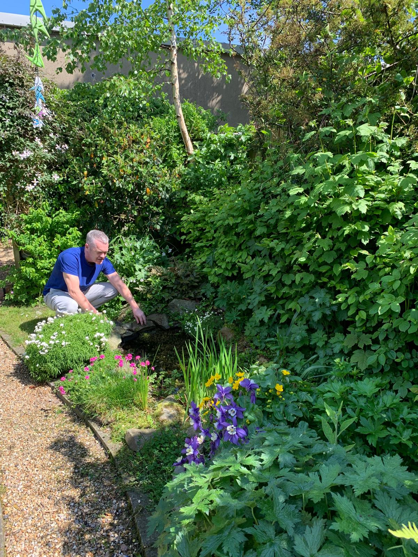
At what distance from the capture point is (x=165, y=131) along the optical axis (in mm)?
6297

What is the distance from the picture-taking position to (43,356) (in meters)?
3.32

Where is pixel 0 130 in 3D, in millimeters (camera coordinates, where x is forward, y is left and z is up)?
(5383, 2787, 1983)

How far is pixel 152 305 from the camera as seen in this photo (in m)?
4.82

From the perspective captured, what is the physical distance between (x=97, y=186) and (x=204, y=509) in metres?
4.88

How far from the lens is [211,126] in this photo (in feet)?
25.2

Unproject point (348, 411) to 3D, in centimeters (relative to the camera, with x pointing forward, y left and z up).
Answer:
(179, -62, -59)

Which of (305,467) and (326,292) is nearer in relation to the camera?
(305,467)

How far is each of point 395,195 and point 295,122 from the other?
1.42 meters

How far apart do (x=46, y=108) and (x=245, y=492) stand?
20.3ft

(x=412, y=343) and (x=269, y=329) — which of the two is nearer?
(x=412, y=343)

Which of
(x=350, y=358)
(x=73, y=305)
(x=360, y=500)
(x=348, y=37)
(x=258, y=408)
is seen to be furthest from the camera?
(x=73, y=305)

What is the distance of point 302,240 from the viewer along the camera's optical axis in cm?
310

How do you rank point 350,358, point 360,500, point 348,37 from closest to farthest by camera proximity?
point 360,500 < point 350,358 < point 348,37

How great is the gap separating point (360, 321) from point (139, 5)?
5477 millimetres

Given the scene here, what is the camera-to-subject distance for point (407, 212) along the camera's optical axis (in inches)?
105

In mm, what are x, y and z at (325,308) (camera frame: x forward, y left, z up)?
(2883, -830, -218)

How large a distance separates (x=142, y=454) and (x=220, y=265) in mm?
2197

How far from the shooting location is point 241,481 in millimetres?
1416

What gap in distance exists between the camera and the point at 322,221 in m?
2.92

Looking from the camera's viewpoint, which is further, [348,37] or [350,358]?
[348,37]

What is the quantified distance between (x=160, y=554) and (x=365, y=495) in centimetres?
77

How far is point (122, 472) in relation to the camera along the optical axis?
2354 millimetres
